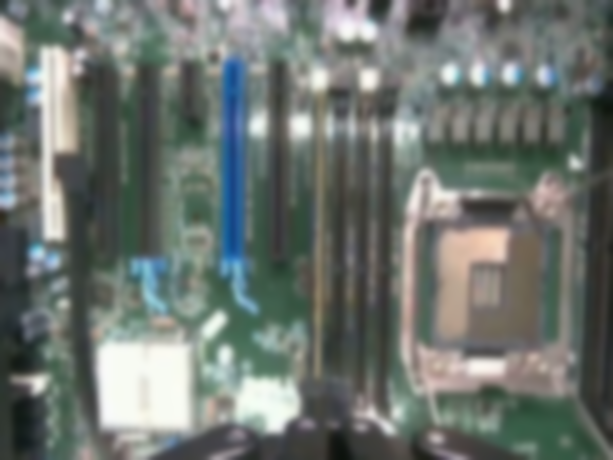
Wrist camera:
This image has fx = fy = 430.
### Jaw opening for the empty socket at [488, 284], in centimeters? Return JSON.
{"result_cm": 4.6}

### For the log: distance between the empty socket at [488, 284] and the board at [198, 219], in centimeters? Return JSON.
{"result_cm": 13.8}

